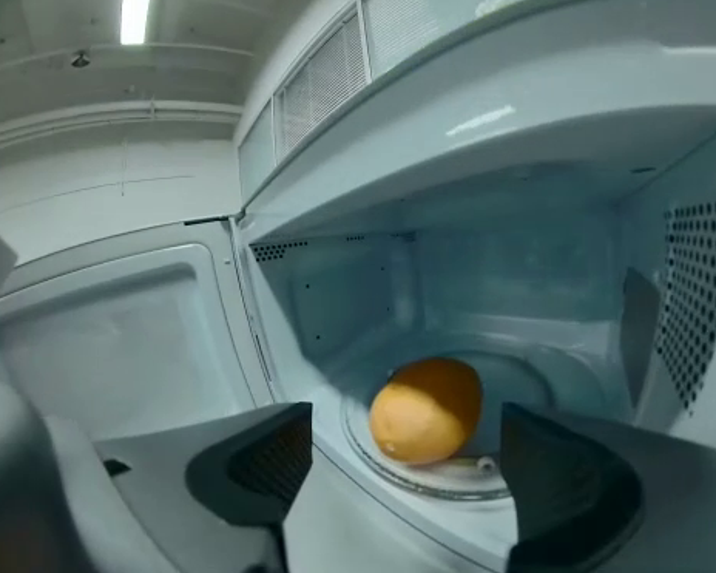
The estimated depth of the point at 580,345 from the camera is 8.1in.
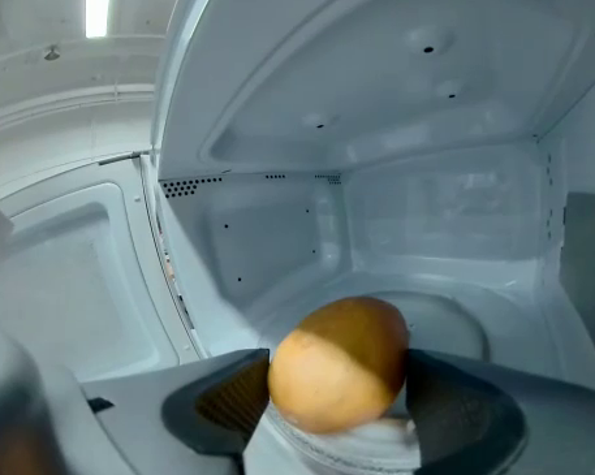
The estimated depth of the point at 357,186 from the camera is 12.1in.
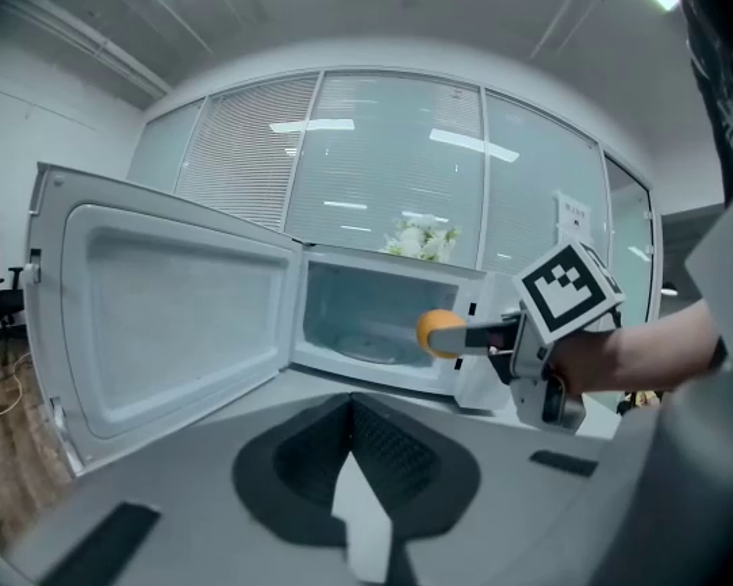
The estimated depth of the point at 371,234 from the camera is 41.0in.
